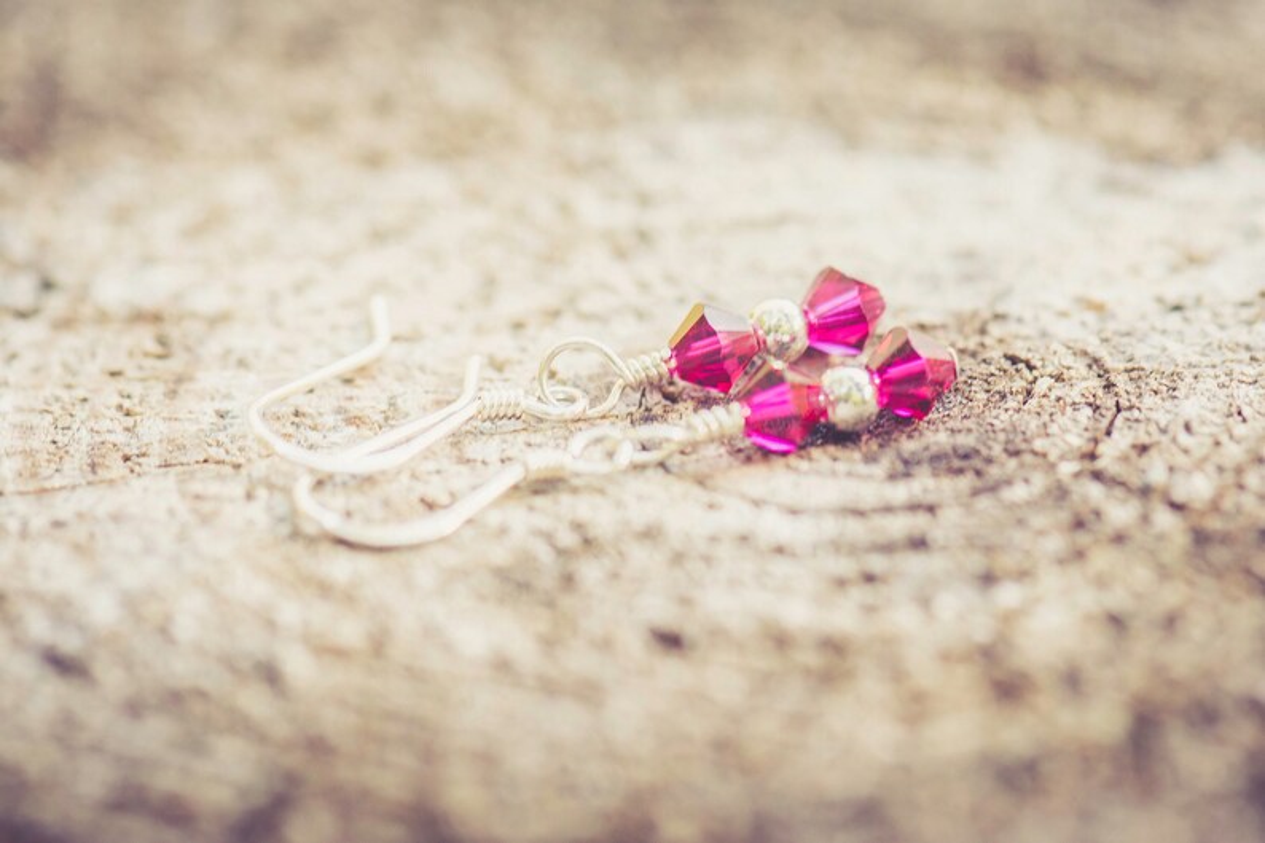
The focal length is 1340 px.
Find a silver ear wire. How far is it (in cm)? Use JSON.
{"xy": [526, 469], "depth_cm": 7.9}
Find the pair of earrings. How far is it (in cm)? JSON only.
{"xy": [706, 354], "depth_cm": 8.8}
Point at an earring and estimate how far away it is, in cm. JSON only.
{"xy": [748, 415], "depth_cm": 8.2}
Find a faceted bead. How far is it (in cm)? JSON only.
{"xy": [781, 407], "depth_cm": 8.2}
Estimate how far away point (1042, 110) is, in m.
0.120
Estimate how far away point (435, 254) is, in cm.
10.5
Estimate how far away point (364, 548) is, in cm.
7.5
